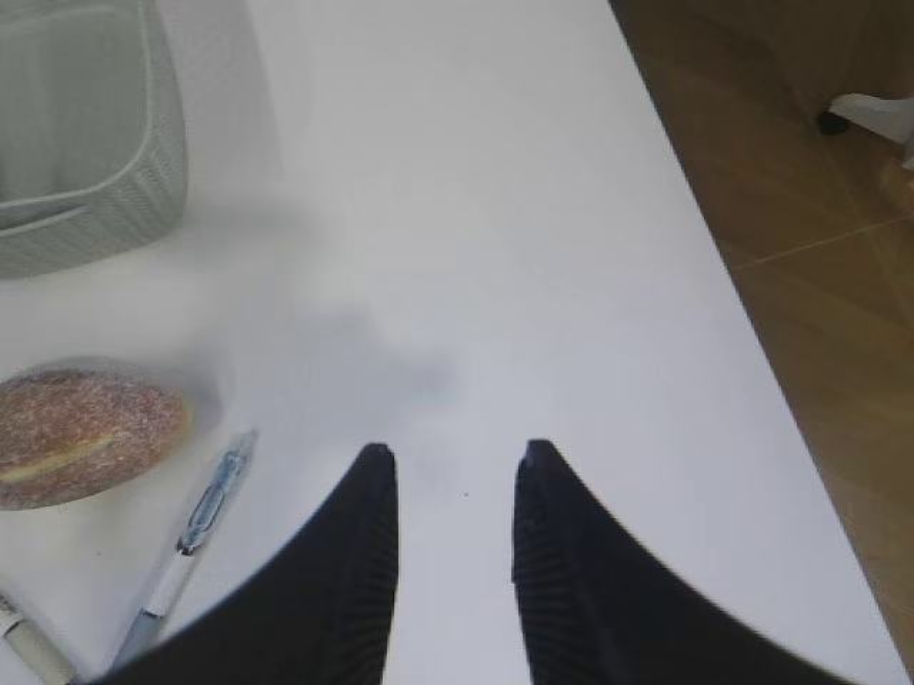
- Would shifting the gripper slightly leftward, as seen by the camera, bring it nearer to the beige pen at (30, 642)?
- Yes.
- If the photo were a map with north at the top, would the beige pen at (30, 642) be north of the bread at (80, 431)?
- No.
- Looking from the bottom of the picture upward, is the beige pen at (30, 642) seen earlier than the bread at (80, 431)?
- Yes.
- Swinging the camera right or left: which one points it more away from the beige pen at (30, 642)?
- Right.
